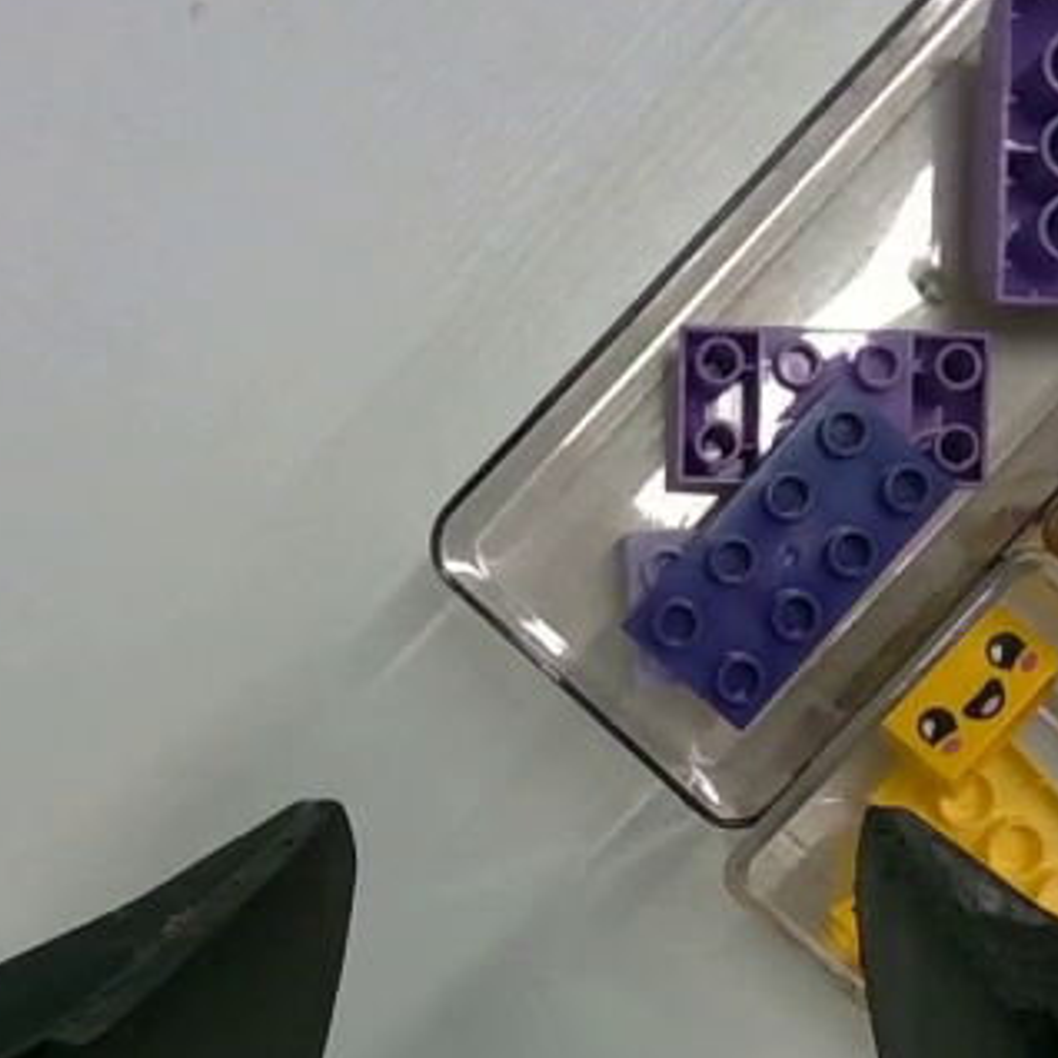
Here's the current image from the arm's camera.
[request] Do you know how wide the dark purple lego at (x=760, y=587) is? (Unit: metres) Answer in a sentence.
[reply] Width-wise, the dark purple lego at (x=760, y=587) comes in at 0.031 meters.
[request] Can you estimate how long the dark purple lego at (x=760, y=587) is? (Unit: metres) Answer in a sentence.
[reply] The real-world length of the dark purple lego at (x=760, y=587) comes to approximately 0.063 meters.
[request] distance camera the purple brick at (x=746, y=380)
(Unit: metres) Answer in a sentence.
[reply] In camera coordinates, the purple brick at (x=746, y=380) has a depth of 0.263 meters.
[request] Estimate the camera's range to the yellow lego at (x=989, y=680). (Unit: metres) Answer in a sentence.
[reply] As far as I can tell, the yellow lego at (x=989, y=680) is 0.241 meters from the camera.
